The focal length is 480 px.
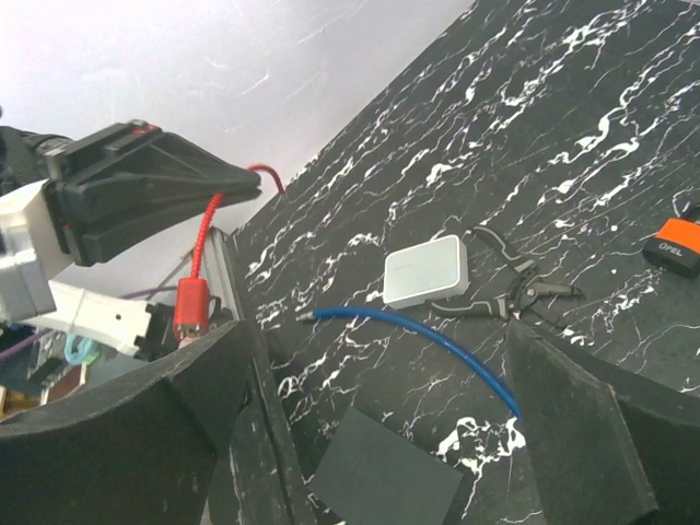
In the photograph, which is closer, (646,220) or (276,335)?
(646,220)

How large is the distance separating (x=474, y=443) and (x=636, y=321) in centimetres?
18.9

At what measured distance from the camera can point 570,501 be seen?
0.09 meters

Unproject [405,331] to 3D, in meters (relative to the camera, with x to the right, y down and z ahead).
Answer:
(0.067, 0.083, 0.563)

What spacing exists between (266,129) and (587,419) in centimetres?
85.6

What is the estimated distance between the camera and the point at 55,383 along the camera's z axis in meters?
1.09

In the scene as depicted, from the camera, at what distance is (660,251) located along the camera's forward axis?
398mm

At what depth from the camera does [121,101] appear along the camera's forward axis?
767 millimetres

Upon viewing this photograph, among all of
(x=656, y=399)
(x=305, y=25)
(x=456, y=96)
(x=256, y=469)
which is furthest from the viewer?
(x=305, y=25)

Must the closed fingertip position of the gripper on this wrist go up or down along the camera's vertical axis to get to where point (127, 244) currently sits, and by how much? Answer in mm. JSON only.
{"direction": "up", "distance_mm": 31}

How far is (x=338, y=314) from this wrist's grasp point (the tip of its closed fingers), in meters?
0.50

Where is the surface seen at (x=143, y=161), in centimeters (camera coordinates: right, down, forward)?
(-14.2, -7.0, 33.9)

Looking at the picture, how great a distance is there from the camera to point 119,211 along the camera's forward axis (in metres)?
0.32

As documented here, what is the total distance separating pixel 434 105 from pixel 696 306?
472 millimetres

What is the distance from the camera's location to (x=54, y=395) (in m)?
1.06

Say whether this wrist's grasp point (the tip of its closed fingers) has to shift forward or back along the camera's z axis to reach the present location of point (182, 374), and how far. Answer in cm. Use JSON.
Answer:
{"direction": "back", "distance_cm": 4.9}

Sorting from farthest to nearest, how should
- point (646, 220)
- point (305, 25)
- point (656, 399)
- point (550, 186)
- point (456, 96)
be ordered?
1. point (305, 25)
2. point (456, 96)
3. point (550, 186)
4. point (646, 220)
5. point (656, 399)

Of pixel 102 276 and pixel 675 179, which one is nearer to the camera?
pixel 675 179

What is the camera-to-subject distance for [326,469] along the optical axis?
1.685 ft

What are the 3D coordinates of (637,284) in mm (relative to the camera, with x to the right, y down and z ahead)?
(268, 21, 421)

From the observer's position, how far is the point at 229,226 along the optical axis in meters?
0.95

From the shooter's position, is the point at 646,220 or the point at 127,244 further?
the point at 646,220

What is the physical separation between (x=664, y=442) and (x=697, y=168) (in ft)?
1.60

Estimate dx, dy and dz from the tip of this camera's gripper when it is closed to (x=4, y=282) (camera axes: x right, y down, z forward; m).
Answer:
(-0.184, -0.008, 0.111)

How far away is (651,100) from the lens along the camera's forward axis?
497mm

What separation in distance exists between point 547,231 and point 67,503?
51.2 centimetres

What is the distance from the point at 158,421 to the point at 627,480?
0.08m
